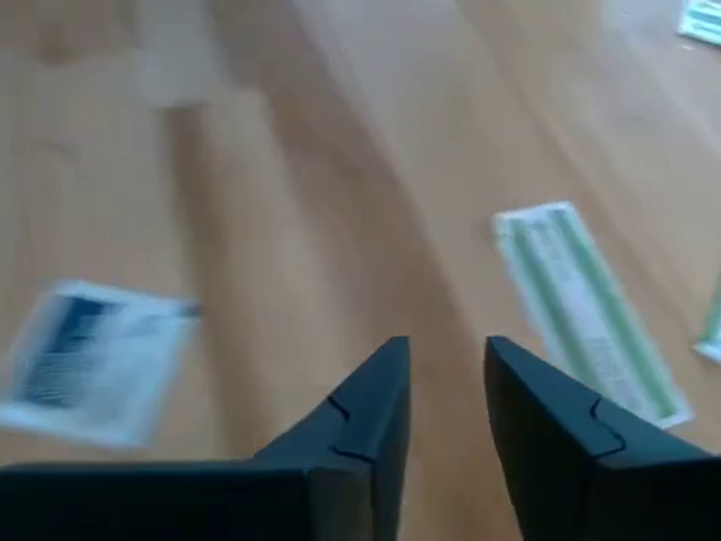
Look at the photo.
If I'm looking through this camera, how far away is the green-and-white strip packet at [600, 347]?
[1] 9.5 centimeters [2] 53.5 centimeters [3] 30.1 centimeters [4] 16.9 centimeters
4
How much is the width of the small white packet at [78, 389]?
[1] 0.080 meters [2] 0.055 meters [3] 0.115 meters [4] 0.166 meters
2
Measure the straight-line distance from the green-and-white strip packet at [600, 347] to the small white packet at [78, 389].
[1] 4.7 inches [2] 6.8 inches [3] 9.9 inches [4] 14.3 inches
2
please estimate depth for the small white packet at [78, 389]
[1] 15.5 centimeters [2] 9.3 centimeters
1
